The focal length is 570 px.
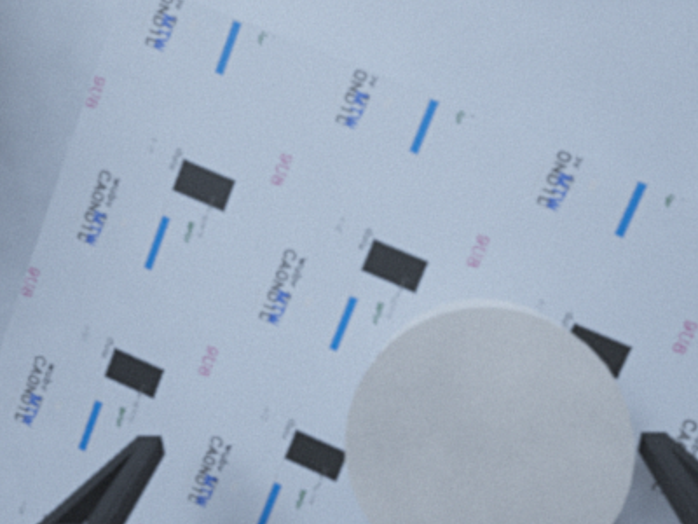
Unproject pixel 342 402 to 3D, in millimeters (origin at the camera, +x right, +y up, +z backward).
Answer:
(-1, -35, -141)

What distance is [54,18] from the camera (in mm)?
169

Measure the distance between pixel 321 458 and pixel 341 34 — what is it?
11.1 centimetres

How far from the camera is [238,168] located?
14.5 centimetres

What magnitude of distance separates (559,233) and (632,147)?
3.4cm

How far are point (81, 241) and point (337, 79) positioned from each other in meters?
0.078

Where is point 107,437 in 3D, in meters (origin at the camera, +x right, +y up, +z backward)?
(-0.063, -0.047, -0.153)

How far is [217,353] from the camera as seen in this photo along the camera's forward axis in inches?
5.79

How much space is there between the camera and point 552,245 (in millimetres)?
131

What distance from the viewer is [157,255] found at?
0.149m

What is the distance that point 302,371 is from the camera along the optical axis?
14.3 centimetres

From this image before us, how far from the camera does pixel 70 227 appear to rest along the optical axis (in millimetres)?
154

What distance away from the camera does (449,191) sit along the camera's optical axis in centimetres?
13.5
